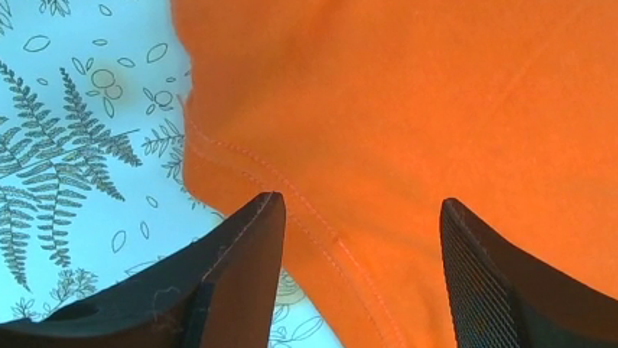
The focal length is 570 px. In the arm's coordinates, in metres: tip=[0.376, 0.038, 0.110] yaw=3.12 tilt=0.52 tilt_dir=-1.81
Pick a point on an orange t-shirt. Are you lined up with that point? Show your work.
Orange t-shirt: pixel (539, 3)
Going straight down, the gripper lands at: (334, 100)
Error right in the image: about 0.085 m
Error up in the image: about 0.038 m
Image right, in the arm's axes = (cos(yaw), sin(yaw)) = (cos(3.12), sin(3.12)) = (-1.000, 0.022)
Image up, in the arm's axes = (-sin(yaw), cos(yaw)) = (-0.022, -1.000)
Move = error right * image right + error up * image up = 0.085 * (-1.000, 0.022) + 0.038 * (-0.022, -1.000) = (-0.086, -0.036) m
New position = tip + move = (0.376, 0.038) + (-0.086, -0.036) = (0.290, 0.002) m
Length of the move = sqrt((-0.086)^2 + (-0.036)^2) = 0.093 m
Lined up (within 0.02 m)? 0.093 >= 0.02, so no
